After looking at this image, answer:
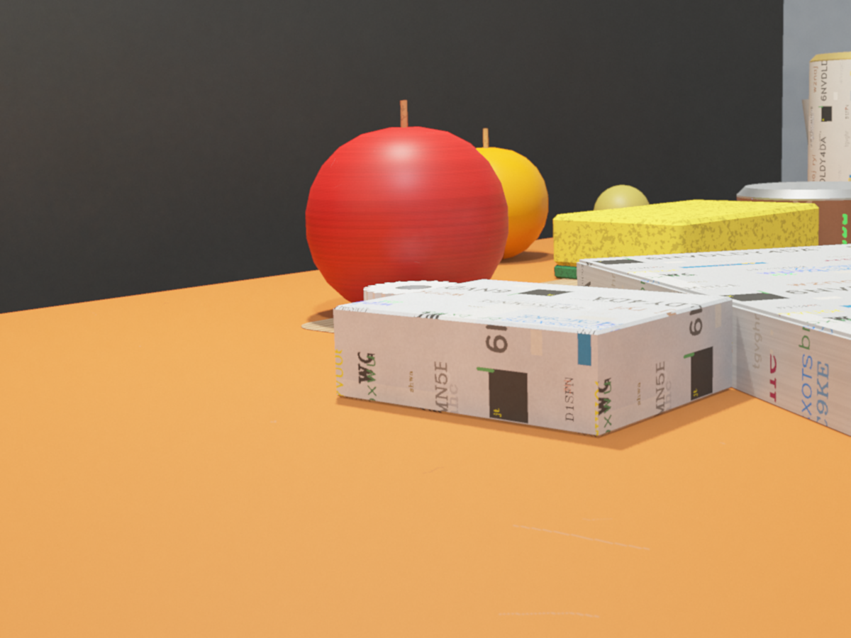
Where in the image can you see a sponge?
[681,230]

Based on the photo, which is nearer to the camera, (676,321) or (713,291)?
(676,321)

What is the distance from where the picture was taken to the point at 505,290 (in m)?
0.383

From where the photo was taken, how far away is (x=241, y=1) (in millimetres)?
844

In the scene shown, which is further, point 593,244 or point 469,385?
point 593,244

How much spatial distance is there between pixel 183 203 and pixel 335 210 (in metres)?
0.364

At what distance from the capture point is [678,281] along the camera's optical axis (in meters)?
0.405

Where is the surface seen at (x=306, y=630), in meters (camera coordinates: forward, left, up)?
(0.198, 0.018, -0.047)

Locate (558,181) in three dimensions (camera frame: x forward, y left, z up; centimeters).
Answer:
(109.9, -11.1, 11.5)

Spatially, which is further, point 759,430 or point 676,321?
point 676,321

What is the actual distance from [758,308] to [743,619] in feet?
0.532

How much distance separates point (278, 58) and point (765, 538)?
0.688 meters

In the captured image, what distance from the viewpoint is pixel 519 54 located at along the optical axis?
104.9cm

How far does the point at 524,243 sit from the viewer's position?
26.93 inches

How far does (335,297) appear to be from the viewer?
0.573 metres

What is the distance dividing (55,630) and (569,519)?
0.097 metres

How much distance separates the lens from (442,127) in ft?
3.251

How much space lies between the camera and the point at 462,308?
349 mm
